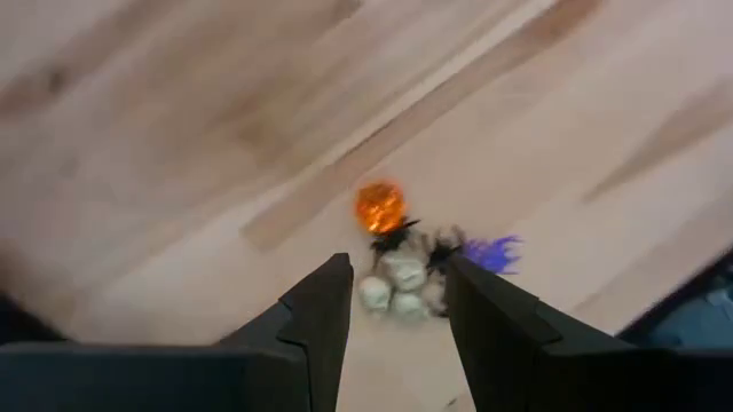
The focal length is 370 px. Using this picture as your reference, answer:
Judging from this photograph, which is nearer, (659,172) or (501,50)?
(501,50)

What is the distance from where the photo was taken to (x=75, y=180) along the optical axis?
13.2 cm

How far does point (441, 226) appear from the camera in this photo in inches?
7.48

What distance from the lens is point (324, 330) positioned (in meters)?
0.067

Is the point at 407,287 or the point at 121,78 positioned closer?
the point at 121,78

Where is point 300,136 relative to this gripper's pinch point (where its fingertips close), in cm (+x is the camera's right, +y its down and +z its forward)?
(-3.8, -4.9, 4.2)

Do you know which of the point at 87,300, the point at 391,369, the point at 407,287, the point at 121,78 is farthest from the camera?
the point at 391,369

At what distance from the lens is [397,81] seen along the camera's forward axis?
0.157 m

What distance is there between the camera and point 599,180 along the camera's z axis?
0.215 metres

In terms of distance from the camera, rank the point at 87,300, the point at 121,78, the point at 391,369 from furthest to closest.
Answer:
1. the point at 391,369
2. the point at 87,300
3. the point at 121,78

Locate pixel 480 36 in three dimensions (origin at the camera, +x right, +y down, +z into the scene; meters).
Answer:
(0.049, -0.076, 0.161)

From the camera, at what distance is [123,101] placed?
0.128 metres

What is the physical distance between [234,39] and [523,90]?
0.131m

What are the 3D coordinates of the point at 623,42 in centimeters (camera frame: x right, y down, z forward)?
(13.0, -8.5, 18.6)

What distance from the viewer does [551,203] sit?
209 mm

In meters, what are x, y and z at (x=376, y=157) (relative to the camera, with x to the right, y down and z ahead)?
(0.003, -0.023, 0.166)

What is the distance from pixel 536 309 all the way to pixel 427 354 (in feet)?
0.542

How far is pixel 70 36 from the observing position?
118 mm

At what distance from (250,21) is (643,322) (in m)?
0.334

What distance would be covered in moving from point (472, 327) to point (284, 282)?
11.0cm

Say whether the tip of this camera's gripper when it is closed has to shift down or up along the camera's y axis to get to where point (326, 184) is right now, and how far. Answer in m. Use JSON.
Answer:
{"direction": "up", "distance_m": 0.030}

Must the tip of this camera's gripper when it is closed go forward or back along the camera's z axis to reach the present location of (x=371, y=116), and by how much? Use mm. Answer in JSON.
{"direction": "forward", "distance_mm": 49}

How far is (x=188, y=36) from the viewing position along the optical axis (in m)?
0.128

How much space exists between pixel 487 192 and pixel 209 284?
0.141 metres

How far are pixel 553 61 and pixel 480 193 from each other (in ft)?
0.237

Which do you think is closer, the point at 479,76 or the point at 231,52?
the point at 231,52

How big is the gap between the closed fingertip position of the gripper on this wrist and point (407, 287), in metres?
0.085
